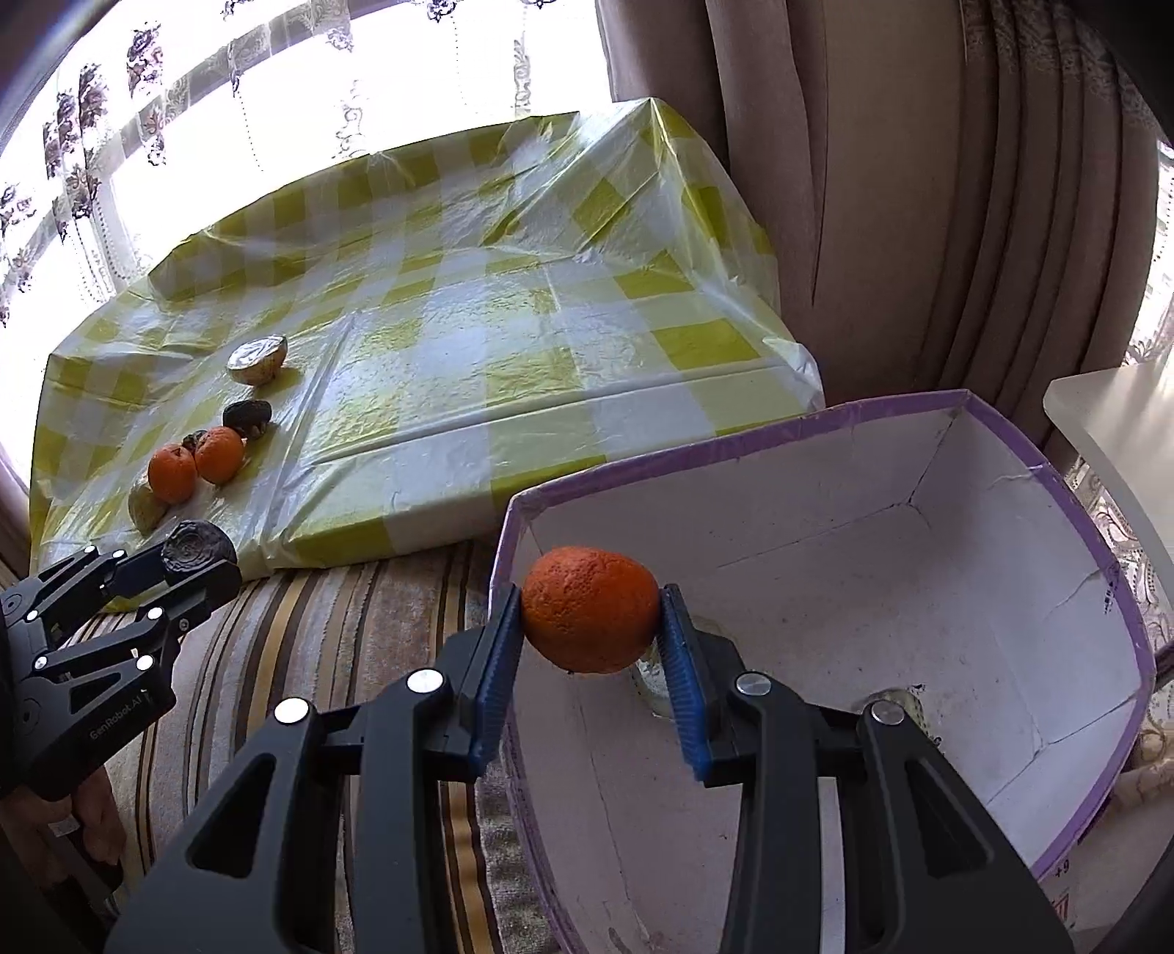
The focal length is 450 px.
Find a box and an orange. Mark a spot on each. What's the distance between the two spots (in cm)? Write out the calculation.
Box: at (866, 548), depth ≈ 28.3 cm
Orange: at (588, 604), depth ≈ 10.5 cm
Difference in the image plane ≈ 20.1 cm
Depth difference = 28.3 - 10.5 = 17.8 cm
Total distance = √(difference in the image plane² + depth difference²) = √(20.1² + 17.8²) = 26.8 cm
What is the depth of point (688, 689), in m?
0.079
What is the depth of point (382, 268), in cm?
50.0
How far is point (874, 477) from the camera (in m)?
0.266
